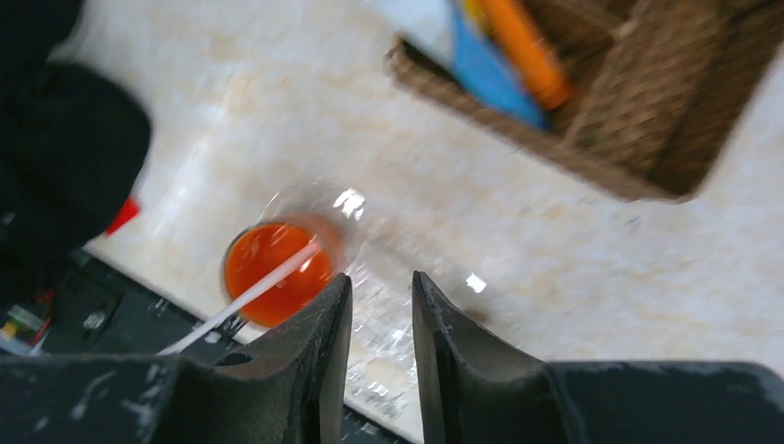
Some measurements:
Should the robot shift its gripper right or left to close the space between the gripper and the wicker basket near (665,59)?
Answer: Right
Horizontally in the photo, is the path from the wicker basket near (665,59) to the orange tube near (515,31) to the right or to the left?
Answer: Left
